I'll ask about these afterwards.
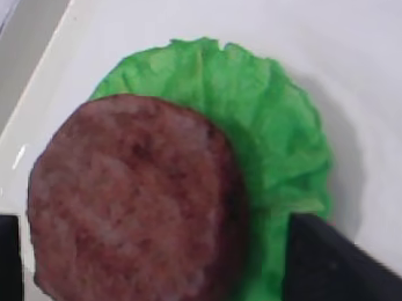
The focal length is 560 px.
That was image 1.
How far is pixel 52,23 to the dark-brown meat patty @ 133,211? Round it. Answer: roughly 0.15 m
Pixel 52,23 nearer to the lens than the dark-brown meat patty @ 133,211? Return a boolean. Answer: false
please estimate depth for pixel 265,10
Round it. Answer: roughly 0.23 m
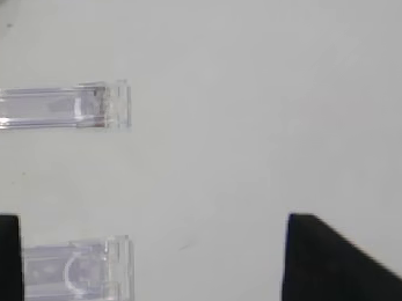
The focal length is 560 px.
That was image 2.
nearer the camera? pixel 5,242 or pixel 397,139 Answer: pixel 5,242
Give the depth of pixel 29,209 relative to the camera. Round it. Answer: roughly 0.35 m
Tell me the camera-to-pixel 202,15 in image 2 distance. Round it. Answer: roughly 0.46 m
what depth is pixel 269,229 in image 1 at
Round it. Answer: roughly 0.19 m
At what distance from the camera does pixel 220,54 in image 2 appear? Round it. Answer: roughly 0.44 m
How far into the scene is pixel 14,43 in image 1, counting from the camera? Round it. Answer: roughly 0.28 m
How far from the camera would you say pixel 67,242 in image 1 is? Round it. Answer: roughly 0.19 m
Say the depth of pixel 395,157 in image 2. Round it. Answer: roughly 0.39 m
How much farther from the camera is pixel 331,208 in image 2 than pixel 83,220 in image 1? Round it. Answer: 0.18 m
